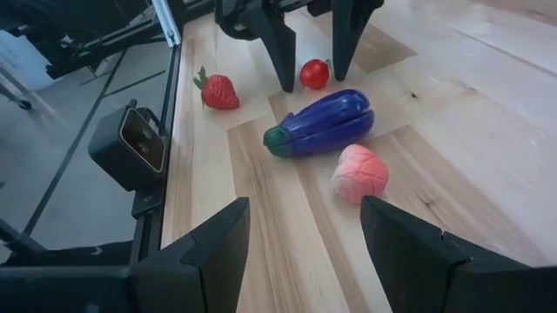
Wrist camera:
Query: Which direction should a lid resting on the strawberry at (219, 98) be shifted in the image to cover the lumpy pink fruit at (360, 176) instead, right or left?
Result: Right
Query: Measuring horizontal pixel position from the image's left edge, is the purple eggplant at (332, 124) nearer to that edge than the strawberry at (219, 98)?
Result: No
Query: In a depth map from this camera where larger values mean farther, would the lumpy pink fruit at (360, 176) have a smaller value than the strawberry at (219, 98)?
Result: Yes
